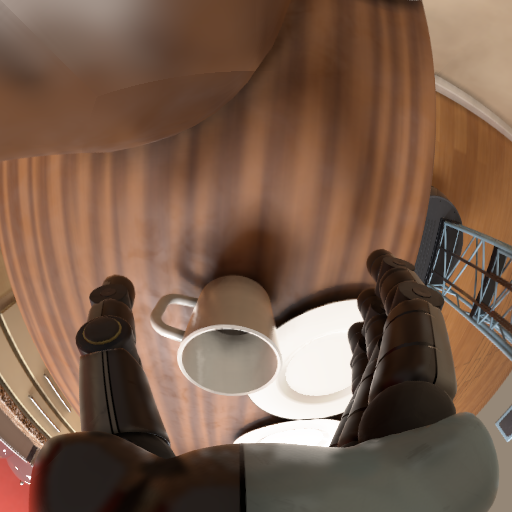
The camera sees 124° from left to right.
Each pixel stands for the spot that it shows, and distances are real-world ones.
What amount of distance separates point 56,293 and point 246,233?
30.1cm

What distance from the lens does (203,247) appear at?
0.246 metres

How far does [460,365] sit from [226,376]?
9.765ft

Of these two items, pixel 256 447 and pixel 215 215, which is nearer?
pixel 256 447

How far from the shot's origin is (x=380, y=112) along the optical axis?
198 millimetres

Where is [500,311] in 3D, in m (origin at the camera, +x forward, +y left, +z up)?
(1.505, -2.641, -0.600)

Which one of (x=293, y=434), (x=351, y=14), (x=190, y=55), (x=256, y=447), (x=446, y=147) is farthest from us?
(x=446, y=147)

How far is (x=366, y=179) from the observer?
0.738ft

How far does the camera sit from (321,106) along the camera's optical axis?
198 millimetres

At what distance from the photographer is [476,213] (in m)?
1.133

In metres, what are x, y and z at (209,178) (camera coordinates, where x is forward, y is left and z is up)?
(0.221, 0.046, 0.077)

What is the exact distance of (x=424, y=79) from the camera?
0.584ft

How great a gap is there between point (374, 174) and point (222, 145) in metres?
0.163

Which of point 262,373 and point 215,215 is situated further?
point 215,215

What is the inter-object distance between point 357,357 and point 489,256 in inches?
85.33

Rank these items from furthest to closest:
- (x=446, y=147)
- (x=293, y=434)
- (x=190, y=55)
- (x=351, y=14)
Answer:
(x=446, y=147) → (x=293, y=434) → (x=351, y=14) → (x=190, y=55)

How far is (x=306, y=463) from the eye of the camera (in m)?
0.023

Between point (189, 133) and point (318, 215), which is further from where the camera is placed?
point (318, 215)

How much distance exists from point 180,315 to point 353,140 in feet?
0.926

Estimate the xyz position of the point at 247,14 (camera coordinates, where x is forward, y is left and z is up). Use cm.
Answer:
(6.1, 0.4, 10.0)

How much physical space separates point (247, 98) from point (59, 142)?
17.7 cm

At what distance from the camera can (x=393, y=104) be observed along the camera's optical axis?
0.194 m

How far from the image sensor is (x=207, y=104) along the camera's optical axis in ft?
0.459
